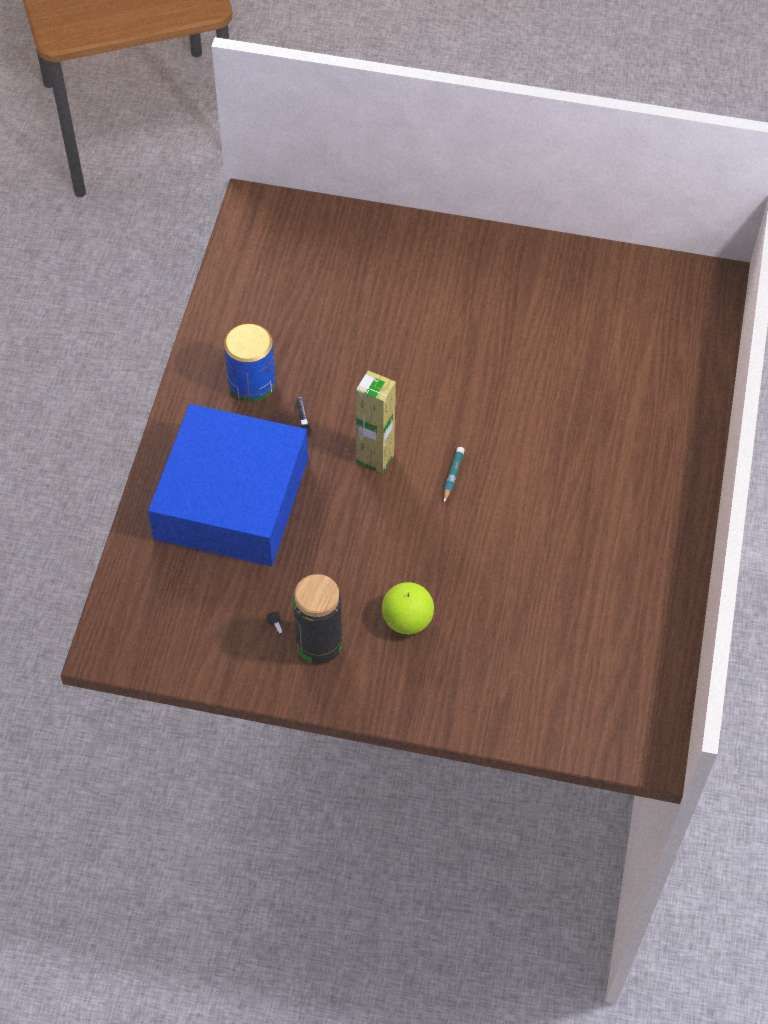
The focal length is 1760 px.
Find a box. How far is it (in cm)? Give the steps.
Location: (375, 421)
Edge pixels: (356, 422), (394, 422)
Span in pixels = 394 − 356 = 38 px
Actual span ≈ 5.7 cm
Distance from the camera = focal length × actual span / span in pixels = 1760 × 5.7 / 38 = 264.0 cm
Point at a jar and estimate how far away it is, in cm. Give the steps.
Location: (318, 619)
Edge pixels: (295, 620), (341, 617)
Span in pixels = √((341 − 295)² + (620 − 617)²) = 46 px
Actual span ≈ 6.3 cm
Distance from the camera = focal length × actual span / span in pixels = 1760 × 6.3 / 46 = 241.0 cm
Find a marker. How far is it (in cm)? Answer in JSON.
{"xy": [453, 472], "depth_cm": 268.4}
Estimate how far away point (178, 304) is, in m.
4.040
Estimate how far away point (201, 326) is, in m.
2.845
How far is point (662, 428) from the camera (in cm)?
274.5
